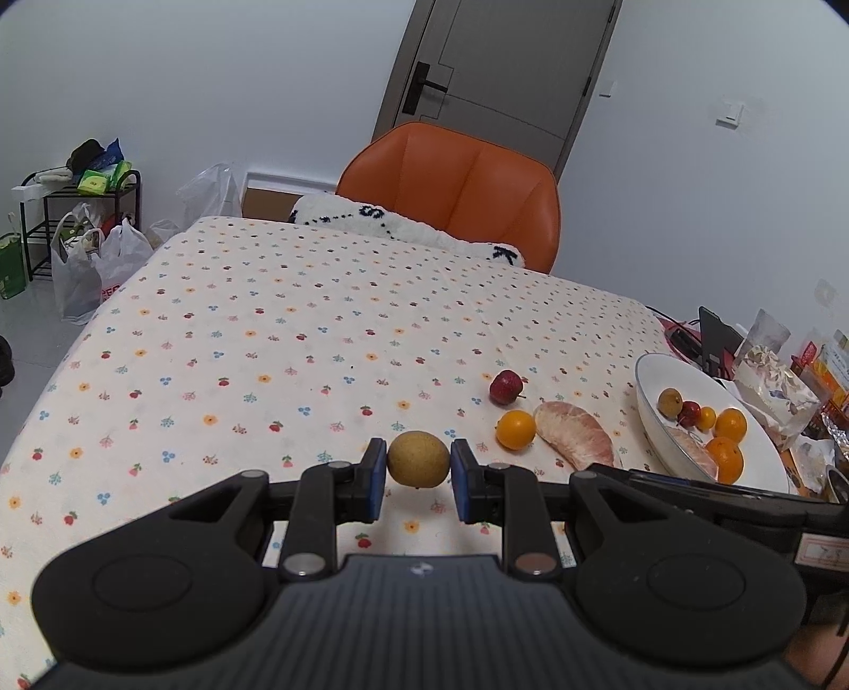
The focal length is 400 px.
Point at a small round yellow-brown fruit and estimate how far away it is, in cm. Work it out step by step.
Position in the image: (417, 460)
Opposite edges: (416, 487), (421, 431)
Span in the image = √((421 - 416)² + (487 - 431)²) = 56 px
Physical span ≈ 2.2 cm
Depth = focal length × physical span / span in the image = 400 × 2.2 / 56 = 15.7 cm
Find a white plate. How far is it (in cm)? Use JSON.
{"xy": [658, 372], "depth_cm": 34.4}
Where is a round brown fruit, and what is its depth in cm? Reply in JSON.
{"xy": [670, 401], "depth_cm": 31.3}
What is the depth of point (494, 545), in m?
0.181
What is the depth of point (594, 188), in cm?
143.9
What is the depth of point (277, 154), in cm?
141.6
